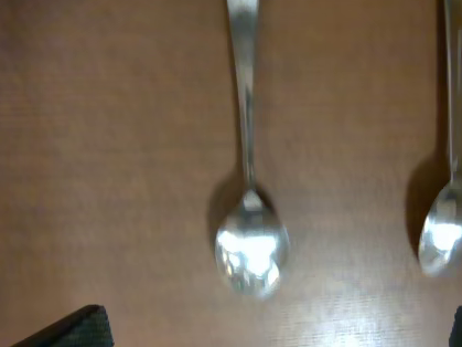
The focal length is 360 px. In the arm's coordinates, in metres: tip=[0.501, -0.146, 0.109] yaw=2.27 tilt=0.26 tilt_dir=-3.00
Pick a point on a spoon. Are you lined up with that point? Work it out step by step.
Spoon: pixel (251, 242)
Spot straight below the gripper: (250, 214)
Offset right in the picture: about 0.000 m
Offset up in the picture: about -0.017 m
Picture right, in the arm's axes = (cos(yaw), sin(yaw)) = (cos(2.27), sin(2.27)) = (-0.644, 0.765)
Picture up, in the arm's axes = (-sin(yaw), cos(yaw)) = (-0.765, -0.644)
Move = offset right * picture right + offset up * picture up = 0.000 * (-0.644, 0.765) + (-0.017) * (-0.765, -0.644) = (0.013, 0.011) m
New position = tip + move = (0.501, -0.146) + (0.013, 0.011) = (0.514, -0.135) m
Length of the move = sqrt(0.013^2 + 0.011^2) = 0.017 m
Lined up (within 0.02 m)? 0.017 < 0.02, so yes
